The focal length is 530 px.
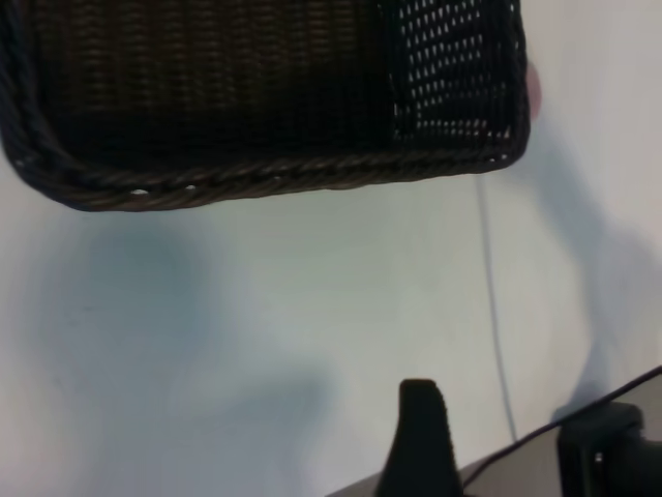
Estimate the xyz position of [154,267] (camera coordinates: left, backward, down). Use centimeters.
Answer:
(8.4, -24.7, 1.5)

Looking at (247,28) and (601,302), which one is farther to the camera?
(601,302)

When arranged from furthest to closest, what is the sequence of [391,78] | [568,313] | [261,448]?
[568,313], [391,78], [261,448]

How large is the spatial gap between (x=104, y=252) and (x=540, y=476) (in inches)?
13.49

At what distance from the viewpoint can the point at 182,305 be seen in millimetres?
254

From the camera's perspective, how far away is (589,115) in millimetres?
442

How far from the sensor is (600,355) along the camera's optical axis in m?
0.44

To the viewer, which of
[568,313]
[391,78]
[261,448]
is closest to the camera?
[261,448]

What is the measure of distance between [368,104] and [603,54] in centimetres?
25.1

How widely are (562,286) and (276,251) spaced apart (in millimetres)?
249

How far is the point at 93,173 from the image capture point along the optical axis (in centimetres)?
20.0

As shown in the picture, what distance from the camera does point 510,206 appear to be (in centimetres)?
38.6

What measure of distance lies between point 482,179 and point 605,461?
0.21m

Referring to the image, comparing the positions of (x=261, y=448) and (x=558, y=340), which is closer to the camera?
(x=261, y=448)

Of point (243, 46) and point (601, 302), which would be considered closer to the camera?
point (243, 46)

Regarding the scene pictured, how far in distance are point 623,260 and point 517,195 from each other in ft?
0.49

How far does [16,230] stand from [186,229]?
69 mm

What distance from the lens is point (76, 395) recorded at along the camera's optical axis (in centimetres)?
22.8

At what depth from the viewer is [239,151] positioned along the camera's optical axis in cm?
28.7

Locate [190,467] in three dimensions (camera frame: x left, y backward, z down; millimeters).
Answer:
(70, -254, 110)

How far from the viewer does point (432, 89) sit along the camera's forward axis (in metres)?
0.33

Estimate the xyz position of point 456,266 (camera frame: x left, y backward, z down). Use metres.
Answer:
(-0.079, -0.355, 0.021)

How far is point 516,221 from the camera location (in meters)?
0.39
